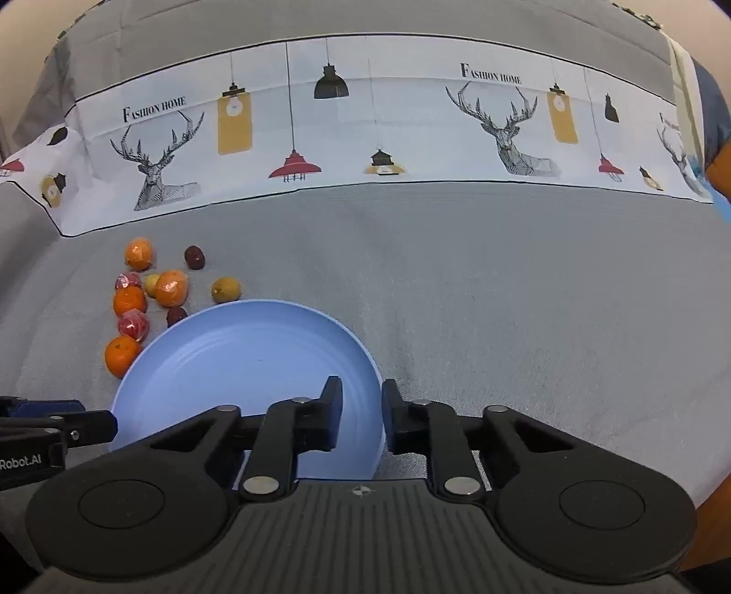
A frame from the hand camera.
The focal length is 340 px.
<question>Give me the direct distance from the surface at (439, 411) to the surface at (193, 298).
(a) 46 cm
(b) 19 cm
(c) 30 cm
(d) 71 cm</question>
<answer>(c)</answer>
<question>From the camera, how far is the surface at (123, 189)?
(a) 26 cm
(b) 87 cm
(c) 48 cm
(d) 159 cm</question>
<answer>(c)</answer>
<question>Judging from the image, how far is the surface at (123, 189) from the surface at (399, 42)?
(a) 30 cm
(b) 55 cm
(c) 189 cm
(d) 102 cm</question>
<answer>(b)</answer>
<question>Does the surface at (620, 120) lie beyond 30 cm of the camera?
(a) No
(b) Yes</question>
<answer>(b)</answer>
